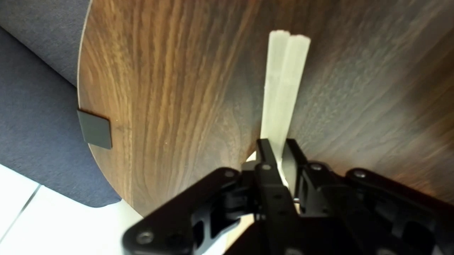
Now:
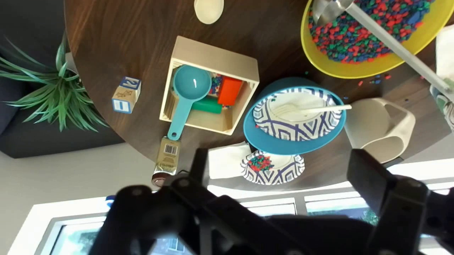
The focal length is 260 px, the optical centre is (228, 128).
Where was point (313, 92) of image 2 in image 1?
out of view
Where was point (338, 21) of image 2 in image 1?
out of view
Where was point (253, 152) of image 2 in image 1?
out of view
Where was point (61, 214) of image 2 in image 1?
out of view
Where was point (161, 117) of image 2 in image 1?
out of view
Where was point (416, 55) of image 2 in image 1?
out of view
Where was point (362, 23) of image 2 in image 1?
out of view
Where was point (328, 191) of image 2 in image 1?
out of view
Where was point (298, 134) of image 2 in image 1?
out of view
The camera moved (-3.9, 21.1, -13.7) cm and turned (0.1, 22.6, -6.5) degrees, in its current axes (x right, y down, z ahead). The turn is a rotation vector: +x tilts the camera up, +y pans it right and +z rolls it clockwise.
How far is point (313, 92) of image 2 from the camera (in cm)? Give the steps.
Same point in image 1: out of view, so can't triangulate
Estimated depth ≈ 40.6 cm
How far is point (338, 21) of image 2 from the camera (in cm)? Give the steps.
Same point in image 1: out of view, so can't triangulate
Estimated depth ≈ 35.0 cm
